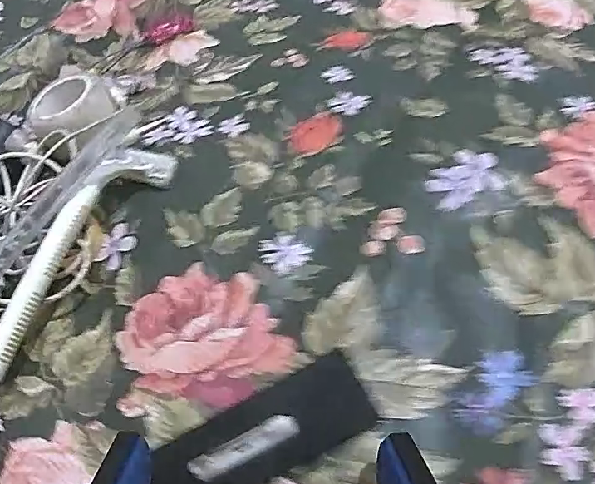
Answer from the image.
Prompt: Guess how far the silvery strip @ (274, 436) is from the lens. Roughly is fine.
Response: Somewhere near 13 centimeters.

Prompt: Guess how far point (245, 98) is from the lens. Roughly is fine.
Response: Somewhere near 21 centimeters.

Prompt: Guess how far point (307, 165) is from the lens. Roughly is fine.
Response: Somewhere near 19 centimeters.

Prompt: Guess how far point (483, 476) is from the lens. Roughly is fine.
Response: Somewhere near 12 centimeters.

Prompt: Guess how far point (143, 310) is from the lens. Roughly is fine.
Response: Somewhere near 16 centimeters.

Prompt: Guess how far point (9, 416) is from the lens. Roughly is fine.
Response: Somewhere near 15 centimeters.

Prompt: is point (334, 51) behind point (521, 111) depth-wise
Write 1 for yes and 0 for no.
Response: 1

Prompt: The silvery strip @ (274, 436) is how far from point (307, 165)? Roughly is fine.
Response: Around 10 centimeters, point to point.

